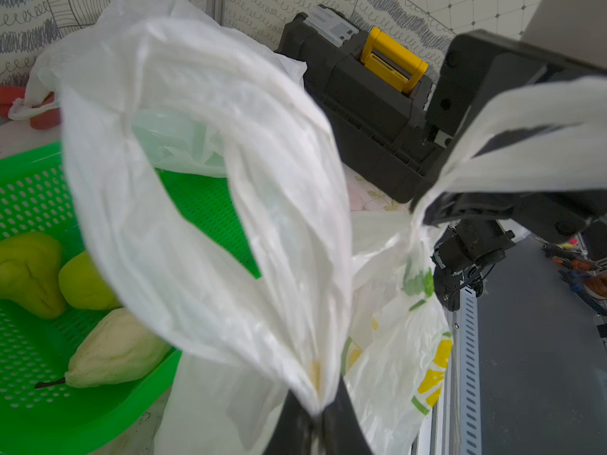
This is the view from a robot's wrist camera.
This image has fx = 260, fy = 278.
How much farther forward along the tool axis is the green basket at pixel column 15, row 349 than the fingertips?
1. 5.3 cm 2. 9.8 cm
2
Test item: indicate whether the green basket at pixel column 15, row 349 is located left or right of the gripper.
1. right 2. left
2
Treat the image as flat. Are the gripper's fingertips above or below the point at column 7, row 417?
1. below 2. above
2
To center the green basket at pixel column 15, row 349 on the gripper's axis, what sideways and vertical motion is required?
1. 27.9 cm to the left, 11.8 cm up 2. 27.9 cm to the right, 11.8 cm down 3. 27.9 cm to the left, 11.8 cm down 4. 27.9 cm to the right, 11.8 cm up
3
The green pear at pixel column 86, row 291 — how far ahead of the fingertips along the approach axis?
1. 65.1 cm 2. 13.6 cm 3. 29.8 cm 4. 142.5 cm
2
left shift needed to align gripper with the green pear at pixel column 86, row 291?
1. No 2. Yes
2
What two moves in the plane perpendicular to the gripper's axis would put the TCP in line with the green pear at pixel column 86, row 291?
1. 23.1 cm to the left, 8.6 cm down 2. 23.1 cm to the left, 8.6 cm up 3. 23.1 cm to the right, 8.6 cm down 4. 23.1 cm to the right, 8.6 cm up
1
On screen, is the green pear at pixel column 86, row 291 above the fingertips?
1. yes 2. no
1
